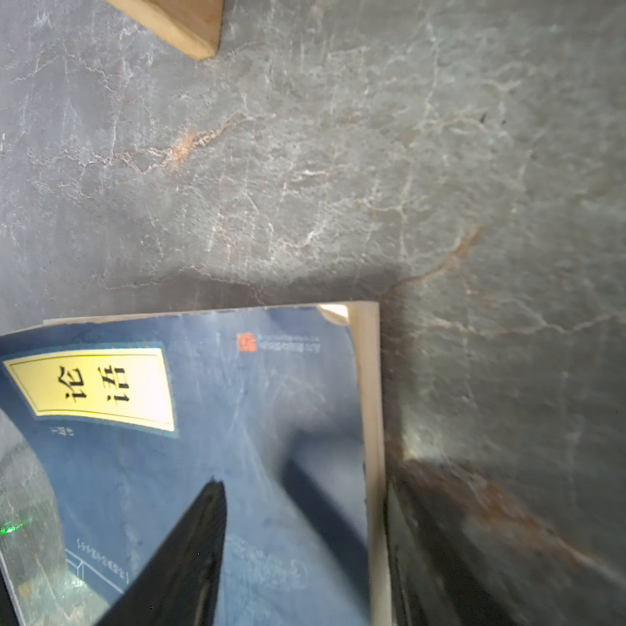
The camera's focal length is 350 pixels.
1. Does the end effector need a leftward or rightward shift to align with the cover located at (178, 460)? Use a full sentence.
To center on the cover located at (178, 460), the arm must translate left.
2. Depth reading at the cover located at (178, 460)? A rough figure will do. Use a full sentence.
From the viewpoint of this photo, the cover located at (178, 460) is 129 millimeters away.
